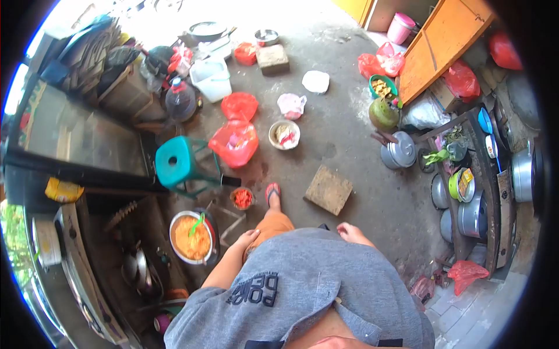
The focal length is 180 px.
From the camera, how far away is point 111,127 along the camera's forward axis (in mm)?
891

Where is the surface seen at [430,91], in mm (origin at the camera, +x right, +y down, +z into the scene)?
(1217, -672, 840)

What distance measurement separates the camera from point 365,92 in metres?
1.36

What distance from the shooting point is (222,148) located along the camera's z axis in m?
1.02

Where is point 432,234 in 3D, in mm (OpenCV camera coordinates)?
(1595, 566, 1182)

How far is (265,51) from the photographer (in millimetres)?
1388

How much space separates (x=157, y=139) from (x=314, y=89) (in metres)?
1.43

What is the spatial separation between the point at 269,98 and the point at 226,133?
0.54 m

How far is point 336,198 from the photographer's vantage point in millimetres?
1135

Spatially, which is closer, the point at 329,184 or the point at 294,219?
the point at 329,184

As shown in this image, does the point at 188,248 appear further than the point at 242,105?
No

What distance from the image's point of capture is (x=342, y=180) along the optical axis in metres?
1.16

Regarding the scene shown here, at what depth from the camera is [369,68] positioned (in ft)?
4.28

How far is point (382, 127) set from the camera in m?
1.19

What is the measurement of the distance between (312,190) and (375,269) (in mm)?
948

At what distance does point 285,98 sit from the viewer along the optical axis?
1310 mm

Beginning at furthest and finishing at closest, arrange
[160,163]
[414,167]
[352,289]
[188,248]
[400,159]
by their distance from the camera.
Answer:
1. [414,167]
2. [400,159]
3. [160,163]
4. [188,248]
5. [352,289]

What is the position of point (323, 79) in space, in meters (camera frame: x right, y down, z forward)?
(0.447, -0.872, 1.356)

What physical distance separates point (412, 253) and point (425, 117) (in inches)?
48.18

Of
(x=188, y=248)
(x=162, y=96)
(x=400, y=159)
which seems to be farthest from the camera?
(x=162, y=96)

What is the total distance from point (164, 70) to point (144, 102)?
0.34 m

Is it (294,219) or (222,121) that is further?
(222,121)

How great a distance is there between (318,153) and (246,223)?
74.3cm
